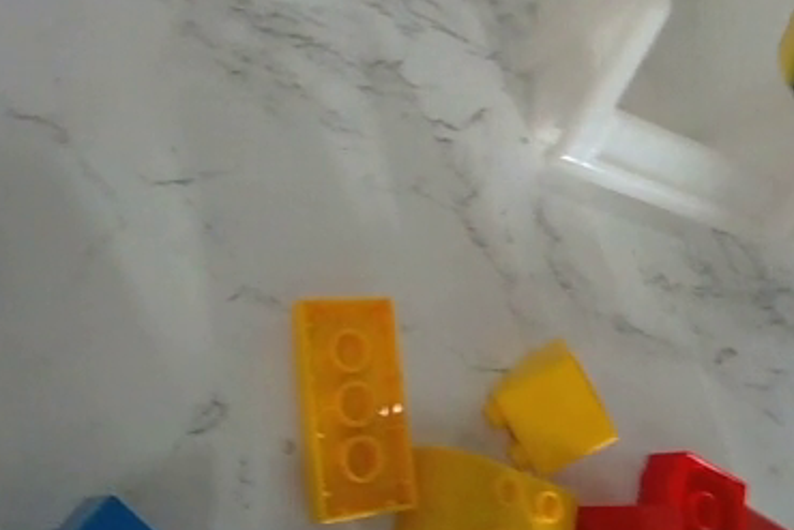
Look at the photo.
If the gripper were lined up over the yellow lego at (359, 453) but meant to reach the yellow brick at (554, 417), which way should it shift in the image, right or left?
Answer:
right
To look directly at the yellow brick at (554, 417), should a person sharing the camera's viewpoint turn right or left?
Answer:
right
